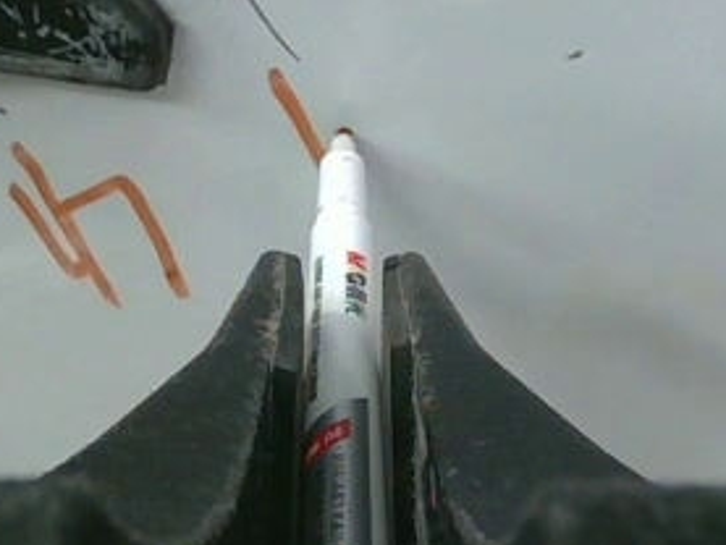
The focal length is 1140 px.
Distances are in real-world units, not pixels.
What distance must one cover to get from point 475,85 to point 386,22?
0.02 meters

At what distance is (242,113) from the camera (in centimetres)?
21.0

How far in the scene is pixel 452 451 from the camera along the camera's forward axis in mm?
95

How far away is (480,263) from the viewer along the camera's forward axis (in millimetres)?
222

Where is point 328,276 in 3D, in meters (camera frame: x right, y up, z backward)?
(-0.005, 0.000, -0.153)

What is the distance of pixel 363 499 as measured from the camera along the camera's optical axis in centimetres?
11.3

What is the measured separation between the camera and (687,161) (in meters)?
0.20

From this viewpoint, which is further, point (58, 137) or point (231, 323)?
point (58, 137)

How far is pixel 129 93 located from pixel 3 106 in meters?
0.03

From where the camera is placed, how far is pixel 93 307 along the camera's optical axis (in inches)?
9.61

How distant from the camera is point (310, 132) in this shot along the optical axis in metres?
0.21

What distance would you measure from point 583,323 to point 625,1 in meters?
0.07

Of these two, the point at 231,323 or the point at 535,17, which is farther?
the point at 535,17

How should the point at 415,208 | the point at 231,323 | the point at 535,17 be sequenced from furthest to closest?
the point at 415,208 > the point at 535,17 > the point at 231,323

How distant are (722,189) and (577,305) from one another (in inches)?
1.48

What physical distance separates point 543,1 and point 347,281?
0.07 metres

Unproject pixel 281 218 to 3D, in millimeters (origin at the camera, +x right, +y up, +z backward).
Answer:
(-16, 11, -224)

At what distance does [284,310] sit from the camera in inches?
5.39

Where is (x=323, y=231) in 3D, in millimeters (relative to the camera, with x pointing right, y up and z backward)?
(-6, 6, -167)

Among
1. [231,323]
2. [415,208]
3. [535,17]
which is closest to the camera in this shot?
[231,323]

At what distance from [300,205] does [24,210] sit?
2.27 inches

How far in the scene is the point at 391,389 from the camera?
0.423 ft

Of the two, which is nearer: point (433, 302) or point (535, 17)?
point (433, 302)
